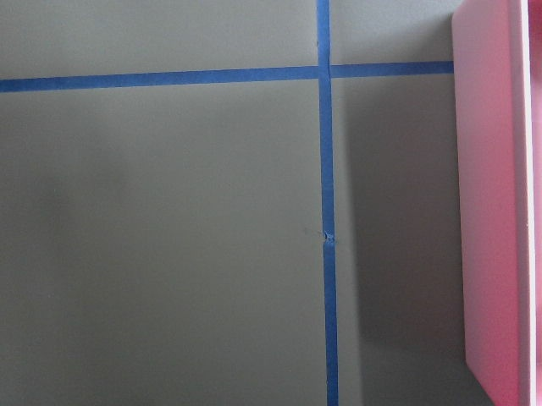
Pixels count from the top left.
the point at (463, 338) camera distance: 0.336 metres
distance camera to the point at (347, 225): 0.328 metres
the point at (226, 205) range from camera: 0.327 metres
the point at (229, 228) camera distance: 0.329 metres
the point at (340, 98) farther than the point at (519, 81) by: 0.094 metres
the point at (494, 380) observed depth: 0.283 metres
true distance the point at (494, 380) to the point at (229, 228): 0.228 metres
